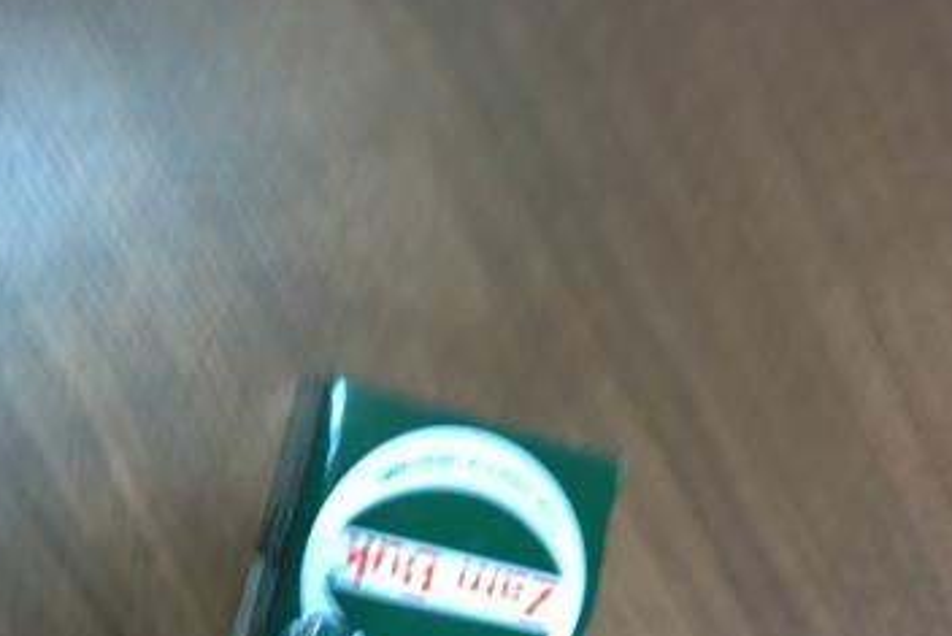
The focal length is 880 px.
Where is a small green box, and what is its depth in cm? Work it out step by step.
Position in the image: (420, 591)
Edges: (264, 533), (585, 622)
Size in pixels = √((585 - 264)² + (622 - 533)²) = 333 px
Physical size ≈ 6.6 cm
Depth = focal length · physical size / size in pixels = 880 · 6.6 / 333 = 17.4 cm
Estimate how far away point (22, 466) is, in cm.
17.1
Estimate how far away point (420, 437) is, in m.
0.169
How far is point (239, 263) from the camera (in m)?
0.184
